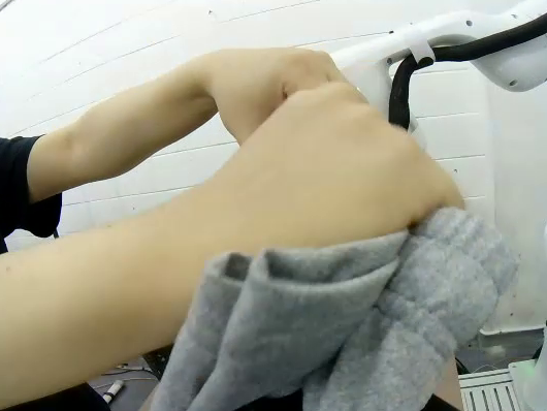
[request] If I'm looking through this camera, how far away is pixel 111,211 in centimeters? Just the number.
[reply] 214
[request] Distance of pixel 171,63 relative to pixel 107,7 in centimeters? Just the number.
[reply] 58
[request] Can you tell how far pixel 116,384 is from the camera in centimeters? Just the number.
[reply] 188
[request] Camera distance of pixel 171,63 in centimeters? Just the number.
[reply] 185
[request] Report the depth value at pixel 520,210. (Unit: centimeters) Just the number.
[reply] 163
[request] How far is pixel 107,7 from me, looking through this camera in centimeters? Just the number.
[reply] 182
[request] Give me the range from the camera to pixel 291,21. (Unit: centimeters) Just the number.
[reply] 169
